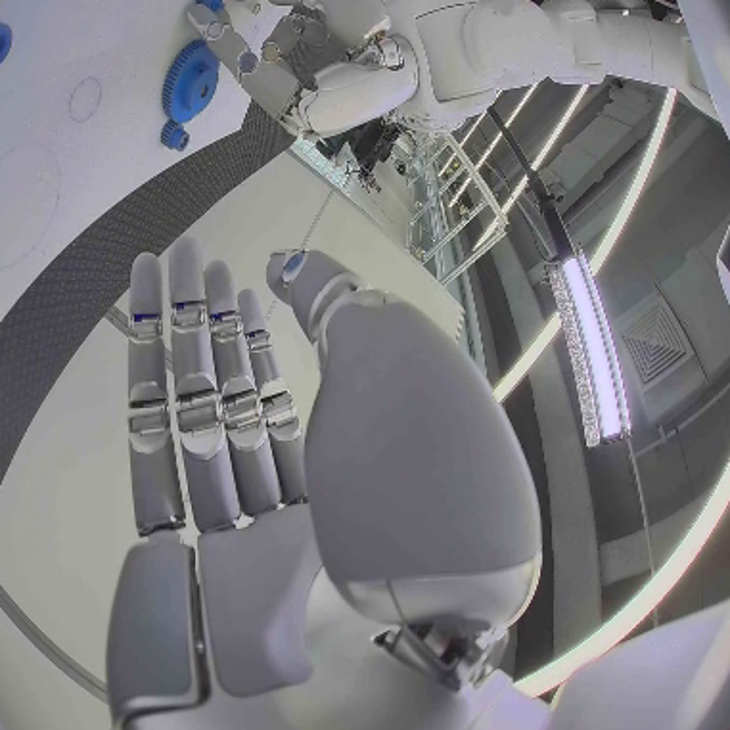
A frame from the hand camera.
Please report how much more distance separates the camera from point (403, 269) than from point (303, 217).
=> about 1.0 ft
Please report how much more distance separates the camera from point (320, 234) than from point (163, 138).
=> about 3.6 ft
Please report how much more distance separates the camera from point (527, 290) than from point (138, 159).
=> about 8.7 ft
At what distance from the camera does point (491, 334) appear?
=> about 10.2 ft
